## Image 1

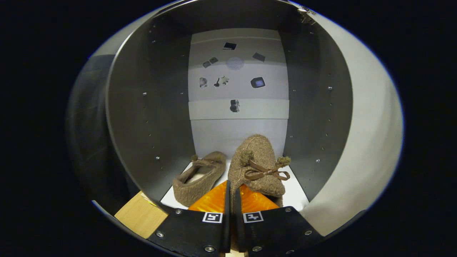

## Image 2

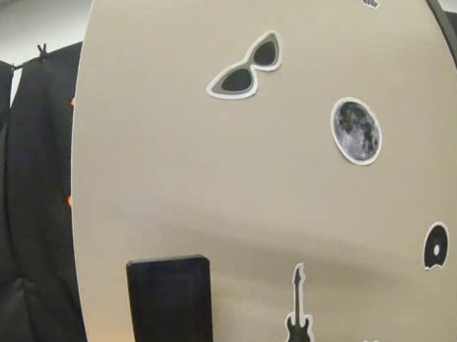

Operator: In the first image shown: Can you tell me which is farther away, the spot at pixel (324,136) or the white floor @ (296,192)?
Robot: The white floor @ (296,192)
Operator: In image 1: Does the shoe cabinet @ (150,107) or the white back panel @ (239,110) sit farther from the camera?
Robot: The white back panel
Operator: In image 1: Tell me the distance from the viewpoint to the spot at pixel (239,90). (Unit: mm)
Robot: About 355 mm
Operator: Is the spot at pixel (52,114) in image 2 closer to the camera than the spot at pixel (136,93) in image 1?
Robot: No
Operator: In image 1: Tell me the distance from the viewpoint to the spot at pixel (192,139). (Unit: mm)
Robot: About 417 mm
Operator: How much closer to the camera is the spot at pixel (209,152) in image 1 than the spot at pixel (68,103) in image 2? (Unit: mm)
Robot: 406 mm
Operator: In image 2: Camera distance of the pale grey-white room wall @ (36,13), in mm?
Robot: About 995 mm
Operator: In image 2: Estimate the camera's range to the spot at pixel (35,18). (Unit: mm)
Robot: About 988 mm
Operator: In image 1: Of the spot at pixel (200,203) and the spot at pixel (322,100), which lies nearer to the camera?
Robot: The spot at pixel (200,203)
